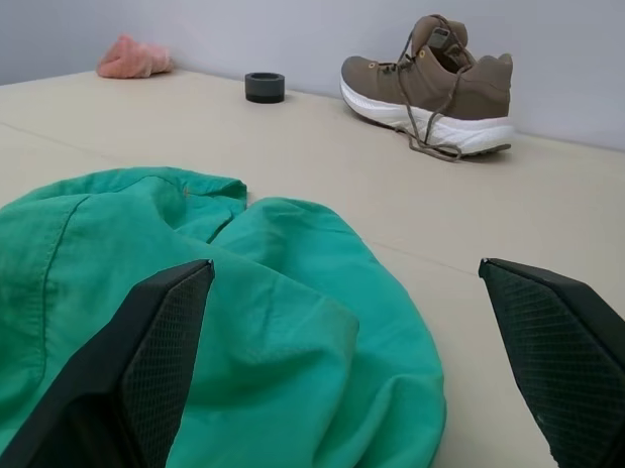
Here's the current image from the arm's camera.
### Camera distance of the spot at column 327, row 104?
61.5 cm.

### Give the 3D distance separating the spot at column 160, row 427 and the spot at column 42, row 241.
13.0 cm.

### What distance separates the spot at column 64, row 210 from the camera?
16.5 cm.

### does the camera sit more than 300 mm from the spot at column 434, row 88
Yes.

